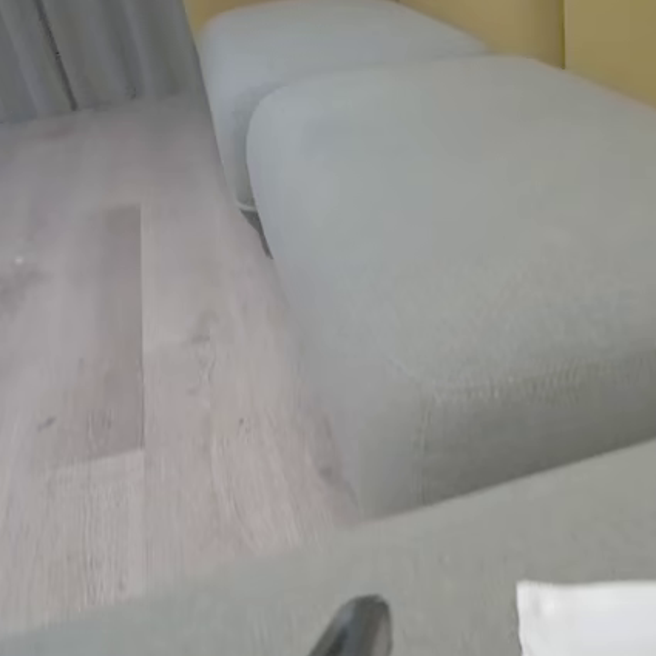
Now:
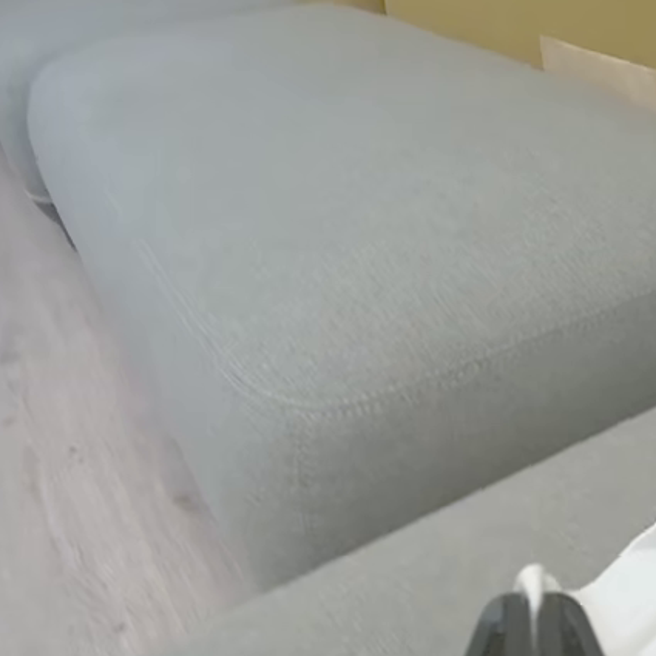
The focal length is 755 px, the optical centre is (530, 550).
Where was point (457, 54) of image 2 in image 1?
[620, 107]
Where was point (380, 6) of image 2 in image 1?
[560, 61]
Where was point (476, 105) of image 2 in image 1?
[627, 153]
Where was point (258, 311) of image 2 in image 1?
[412, 307]
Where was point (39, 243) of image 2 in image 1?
[238, 245]
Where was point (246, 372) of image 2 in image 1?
[395, 355]
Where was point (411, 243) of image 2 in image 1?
[547, 263]
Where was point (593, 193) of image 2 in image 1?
out of view
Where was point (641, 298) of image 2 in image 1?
out of view
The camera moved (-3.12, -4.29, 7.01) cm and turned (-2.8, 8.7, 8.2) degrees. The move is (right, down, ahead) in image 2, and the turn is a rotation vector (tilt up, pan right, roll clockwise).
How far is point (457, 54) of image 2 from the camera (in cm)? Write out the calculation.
Same point in image 1: (620, 107)
Lens distortion: too large to triangulate
Depth ≈ 93.1 cm
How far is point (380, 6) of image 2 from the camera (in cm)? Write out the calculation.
Same point in image 1: (560, 61)
Lens distortion: too large to triangulate
Depth ≈ 128.0 cm
